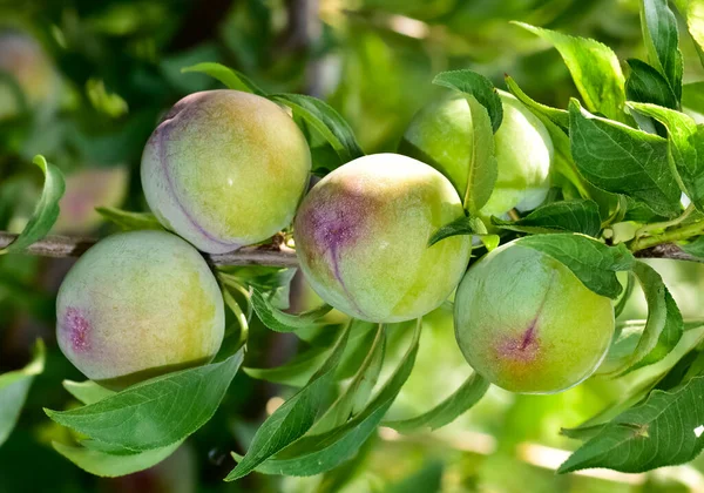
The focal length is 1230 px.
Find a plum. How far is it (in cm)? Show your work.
Position in the image: (380, 238)
Edges: (308, 196), (458, 281)
Span in the image = sqrt((458 - 308)^2 + (281 - 196)^2) = 172 px
Real span: about 4.8 cm
Depth = focal length * real span / span in the image = 1230 * 4.8 / 172 = 34.3 cm
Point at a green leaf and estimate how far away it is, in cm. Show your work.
Position in the image: (155, 407)
Edges: (56, 421), (232, 377)
Span in the image = sqrt((232 - 56)^2 + (421 - 377)^2) = 181 px
Real span: about 5.2 cm
Depth = focal length * real span / span in the image = 1230 * 5.2 / 181 = 35.3 cm
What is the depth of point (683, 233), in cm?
35.5
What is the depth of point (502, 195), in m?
0.374
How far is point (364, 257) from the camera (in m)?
0.341
